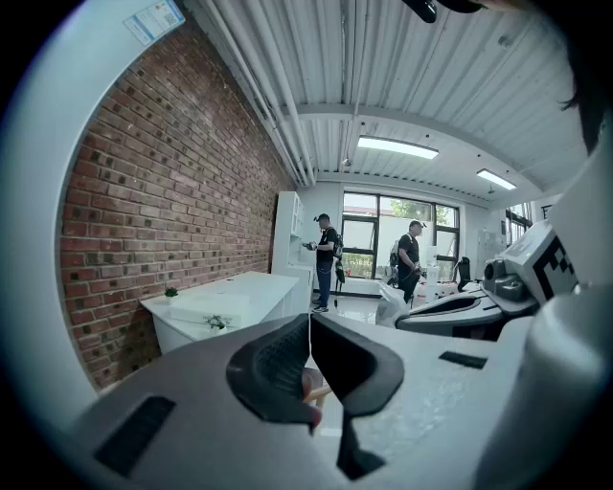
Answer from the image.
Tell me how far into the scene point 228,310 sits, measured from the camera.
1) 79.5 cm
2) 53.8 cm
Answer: 2) 53.8 cm
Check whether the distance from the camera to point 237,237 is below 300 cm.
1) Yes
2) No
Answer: 1) Yes
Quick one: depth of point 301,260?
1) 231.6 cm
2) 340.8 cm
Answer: 2) 340.8 cm
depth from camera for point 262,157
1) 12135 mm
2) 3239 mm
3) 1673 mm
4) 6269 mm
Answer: 3) 1673 mm
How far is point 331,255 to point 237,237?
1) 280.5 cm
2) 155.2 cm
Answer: 2) 155.2 cm
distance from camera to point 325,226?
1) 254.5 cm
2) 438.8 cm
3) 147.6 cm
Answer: 1) 254.5 cm
